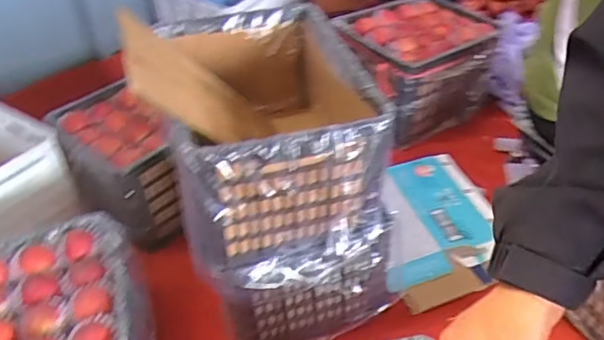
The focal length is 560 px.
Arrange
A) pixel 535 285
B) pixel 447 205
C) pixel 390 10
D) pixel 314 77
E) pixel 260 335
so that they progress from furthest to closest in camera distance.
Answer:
1. pixel 390 10
2. pixel 447 205
3. pixel 314 77
4. pixel 260 335
5. pixel 535 285

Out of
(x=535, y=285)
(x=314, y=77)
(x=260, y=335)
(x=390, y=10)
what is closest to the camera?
(x=535, y=285)

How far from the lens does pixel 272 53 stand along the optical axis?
4.555 ft

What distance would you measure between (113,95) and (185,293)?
627mm

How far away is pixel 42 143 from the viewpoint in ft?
4.807

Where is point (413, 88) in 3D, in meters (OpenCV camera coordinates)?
(0.349, -0.255, 1.760)

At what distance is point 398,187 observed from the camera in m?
1.738

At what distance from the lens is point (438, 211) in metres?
1.627

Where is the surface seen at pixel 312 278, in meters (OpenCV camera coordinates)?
(0.022, 0.226, 1.173)

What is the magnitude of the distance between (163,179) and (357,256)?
0.563m

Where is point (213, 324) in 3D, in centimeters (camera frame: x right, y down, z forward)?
(-22.2, 38.7, 141.9)

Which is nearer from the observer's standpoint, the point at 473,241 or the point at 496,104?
the point at 473,241

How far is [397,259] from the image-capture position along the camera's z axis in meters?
1.699

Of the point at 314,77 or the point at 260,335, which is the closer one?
the point at 260,335

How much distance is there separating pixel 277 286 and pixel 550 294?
2.577ft

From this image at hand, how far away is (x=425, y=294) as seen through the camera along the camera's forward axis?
1408mm

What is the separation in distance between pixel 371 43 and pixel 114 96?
801mm

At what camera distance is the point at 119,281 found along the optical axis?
1138 mm

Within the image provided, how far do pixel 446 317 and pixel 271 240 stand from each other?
0.528 metres

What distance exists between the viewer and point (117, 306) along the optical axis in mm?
1097

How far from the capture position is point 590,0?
127.7 cm

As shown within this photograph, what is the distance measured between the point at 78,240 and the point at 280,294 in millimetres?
449

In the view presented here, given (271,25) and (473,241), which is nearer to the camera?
(271,25)
